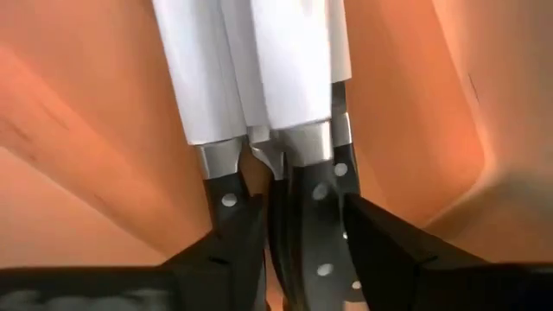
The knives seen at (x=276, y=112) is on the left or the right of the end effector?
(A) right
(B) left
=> B
